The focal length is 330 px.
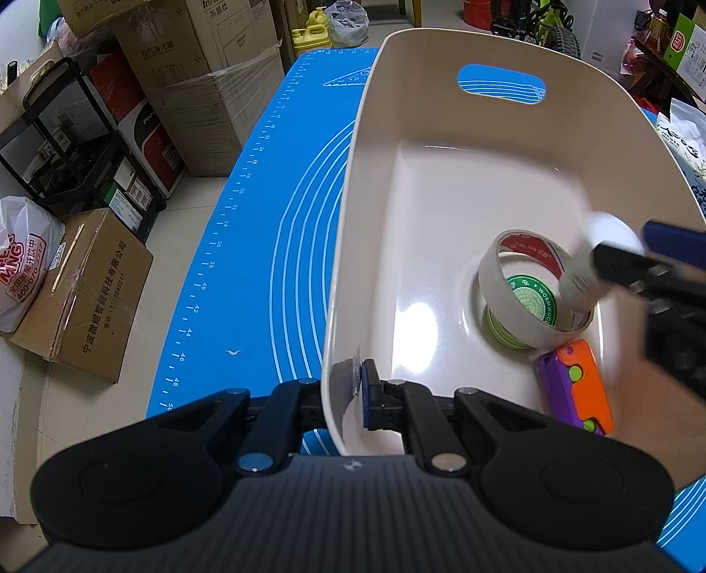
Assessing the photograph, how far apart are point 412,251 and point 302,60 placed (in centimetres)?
37.1

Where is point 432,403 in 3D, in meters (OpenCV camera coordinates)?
(0.022, 0.032, 0.085)

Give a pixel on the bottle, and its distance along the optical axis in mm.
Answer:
(587, 269), 144 mm

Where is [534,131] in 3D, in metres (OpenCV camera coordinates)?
(0.170, -0.148, 0.251)

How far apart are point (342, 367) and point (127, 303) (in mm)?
853

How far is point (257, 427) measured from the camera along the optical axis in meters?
0.072

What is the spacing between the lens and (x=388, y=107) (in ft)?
0.700

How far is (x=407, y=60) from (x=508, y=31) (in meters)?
0.830

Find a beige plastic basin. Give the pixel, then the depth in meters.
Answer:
[441,185], 0.267 meters

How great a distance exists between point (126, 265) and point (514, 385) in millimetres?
886

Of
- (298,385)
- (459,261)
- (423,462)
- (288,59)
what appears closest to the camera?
(423,462)

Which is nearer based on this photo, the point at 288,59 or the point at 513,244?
the point at 513,244

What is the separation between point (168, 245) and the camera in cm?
85.1

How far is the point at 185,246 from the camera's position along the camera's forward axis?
84.1 cm

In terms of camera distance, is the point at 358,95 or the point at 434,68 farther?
the point at 358,95

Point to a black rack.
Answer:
(66, 146)

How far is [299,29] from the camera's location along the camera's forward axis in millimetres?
978

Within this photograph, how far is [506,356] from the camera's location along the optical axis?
201mm

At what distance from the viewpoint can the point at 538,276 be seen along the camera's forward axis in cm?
20.3

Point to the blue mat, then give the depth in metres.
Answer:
[274,229], 0.262 metres

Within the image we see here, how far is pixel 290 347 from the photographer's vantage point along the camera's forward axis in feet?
0.715
